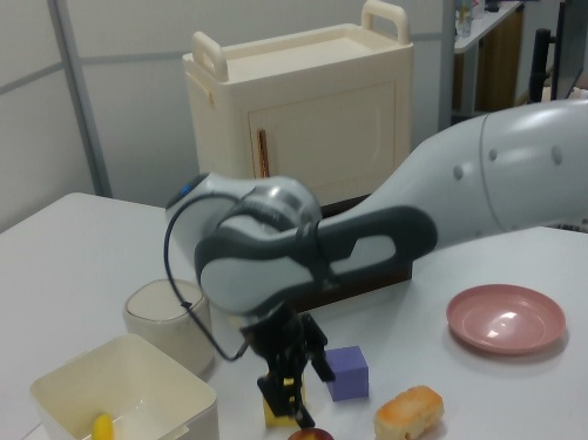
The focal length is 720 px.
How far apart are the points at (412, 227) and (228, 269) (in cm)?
18.6
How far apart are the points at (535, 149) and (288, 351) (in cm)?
42.7
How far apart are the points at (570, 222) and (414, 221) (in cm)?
14.1
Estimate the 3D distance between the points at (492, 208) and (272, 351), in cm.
36.1
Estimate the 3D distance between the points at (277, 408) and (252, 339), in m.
0.09
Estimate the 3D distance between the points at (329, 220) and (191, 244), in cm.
21.1
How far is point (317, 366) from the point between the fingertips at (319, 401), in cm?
5.1
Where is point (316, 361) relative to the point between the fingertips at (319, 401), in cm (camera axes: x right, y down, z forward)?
-0.4, -5.2, 2.0
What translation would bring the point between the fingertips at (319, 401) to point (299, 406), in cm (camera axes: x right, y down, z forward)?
-2.9, -0.5, -6.2
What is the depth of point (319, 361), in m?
0.99
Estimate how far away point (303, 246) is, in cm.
67.7
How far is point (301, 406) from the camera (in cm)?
91.0
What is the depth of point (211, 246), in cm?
71.7
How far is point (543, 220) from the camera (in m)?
0.63
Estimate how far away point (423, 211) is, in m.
0.64
